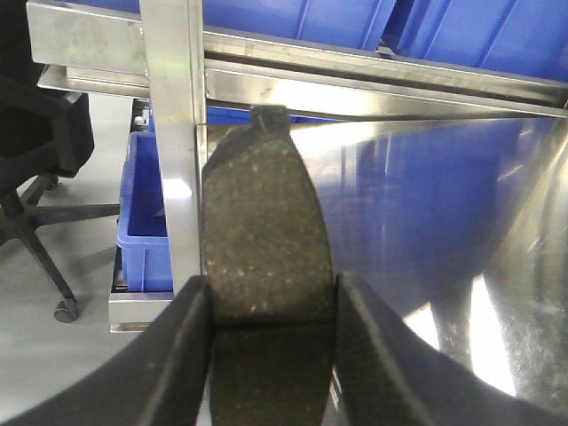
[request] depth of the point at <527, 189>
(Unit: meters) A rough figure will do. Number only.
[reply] 0.50
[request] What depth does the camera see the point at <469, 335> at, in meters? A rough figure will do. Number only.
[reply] 0.34
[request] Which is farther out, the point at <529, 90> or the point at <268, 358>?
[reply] point at <529, 90>
